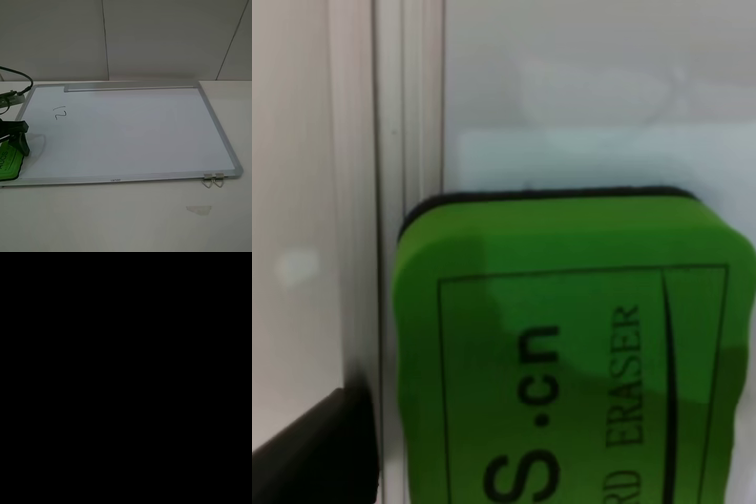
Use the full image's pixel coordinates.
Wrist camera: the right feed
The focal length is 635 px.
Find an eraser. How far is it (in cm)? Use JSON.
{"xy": [576, 348], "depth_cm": 9.5}
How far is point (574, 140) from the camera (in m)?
0.106
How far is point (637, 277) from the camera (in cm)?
9.2
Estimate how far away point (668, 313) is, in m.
0.095
